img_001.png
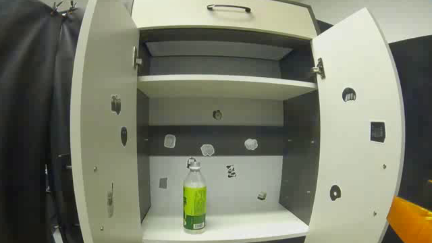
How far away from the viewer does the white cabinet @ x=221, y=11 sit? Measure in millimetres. It's about 494 mm away.
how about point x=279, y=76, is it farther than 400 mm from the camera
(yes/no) Yes
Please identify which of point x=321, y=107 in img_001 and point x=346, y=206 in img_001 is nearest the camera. Point x=346, y=206 in img_001, it seems.
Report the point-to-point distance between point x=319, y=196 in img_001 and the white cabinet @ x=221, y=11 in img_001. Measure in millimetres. Close to 577 mm.
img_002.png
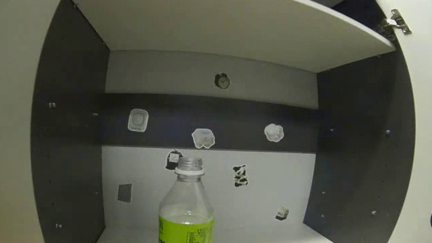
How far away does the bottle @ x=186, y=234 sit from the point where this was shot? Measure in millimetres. Somewhere near 184 mm.
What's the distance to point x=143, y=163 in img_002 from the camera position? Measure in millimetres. Point x=143, y=163 in img_002 sits about 388 mm away.
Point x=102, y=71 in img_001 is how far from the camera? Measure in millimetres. 272 mm.
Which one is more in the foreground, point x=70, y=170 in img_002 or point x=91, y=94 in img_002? Point x=70, y=170 in img_002, I think.
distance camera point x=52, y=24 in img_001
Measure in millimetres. It's about 645 mm away.
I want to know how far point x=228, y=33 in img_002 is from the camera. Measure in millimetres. Its depth is about 349 mm.
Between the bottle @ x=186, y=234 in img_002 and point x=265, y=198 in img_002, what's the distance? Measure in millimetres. The distance is about 310 mm.
